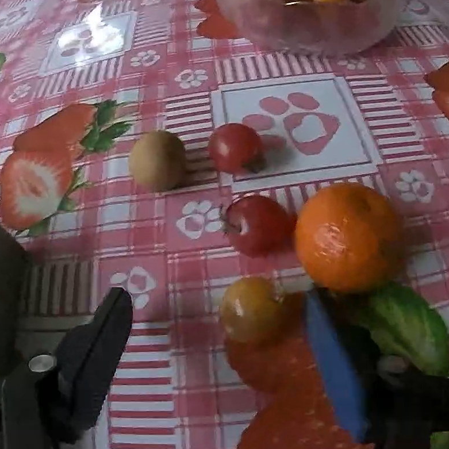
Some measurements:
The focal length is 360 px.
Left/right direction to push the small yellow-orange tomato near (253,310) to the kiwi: left.
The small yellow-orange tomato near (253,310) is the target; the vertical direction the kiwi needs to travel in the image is down.
